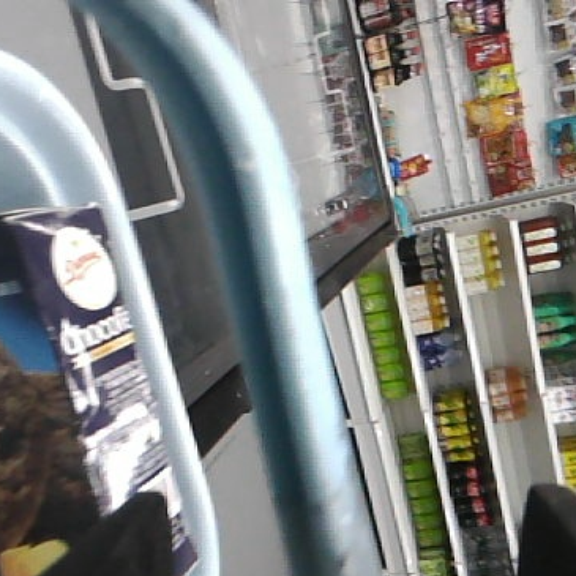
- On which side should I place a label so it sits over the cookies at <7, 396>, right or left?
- left
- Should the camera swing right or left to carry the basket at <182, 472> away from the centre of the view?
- right
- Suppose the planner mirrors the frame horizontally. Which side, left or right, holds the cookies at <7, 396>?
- right
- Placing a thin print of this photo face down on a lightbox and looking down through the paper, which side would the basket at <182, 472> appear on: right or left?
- right
